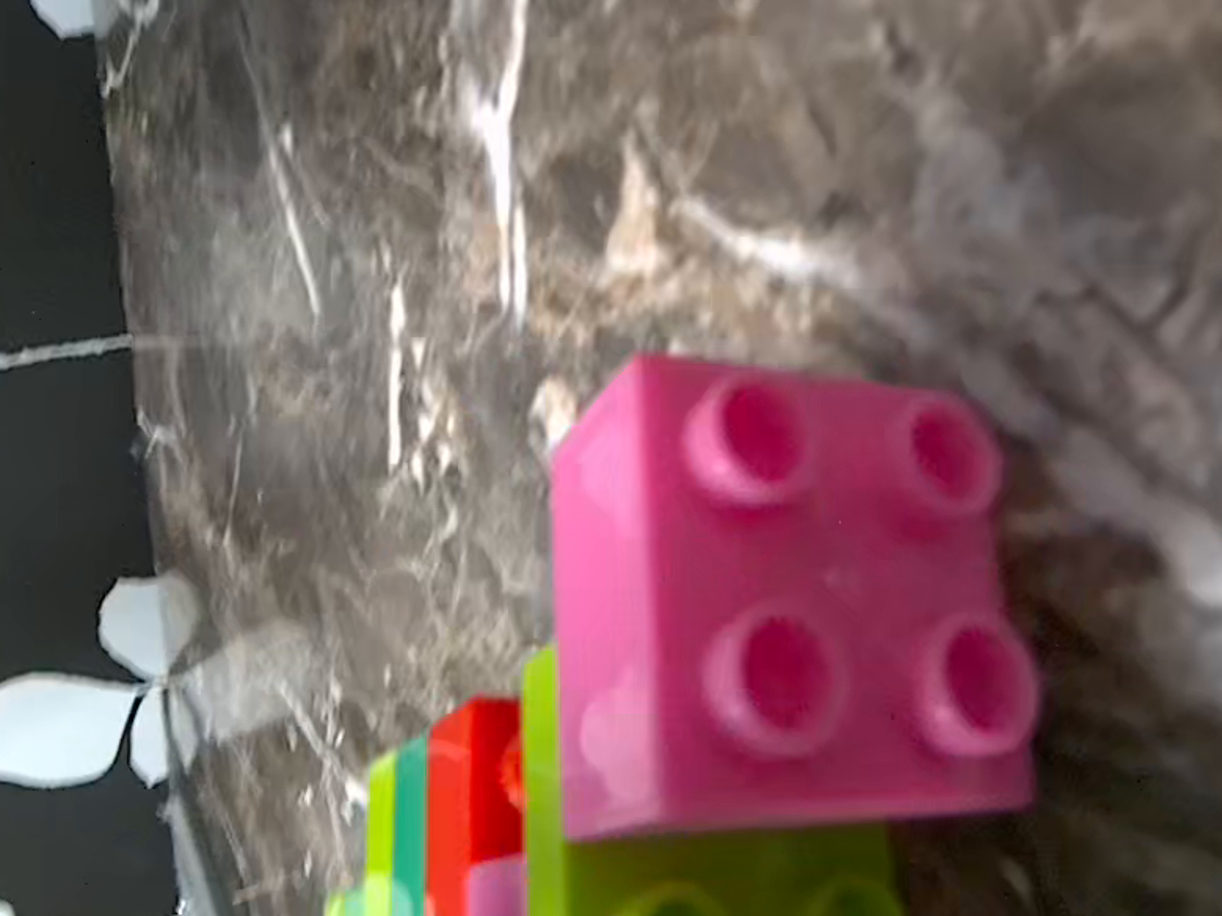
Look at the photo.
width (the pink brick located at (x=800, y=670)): 0.035 m
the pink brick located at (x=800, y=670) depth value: 0.073 m
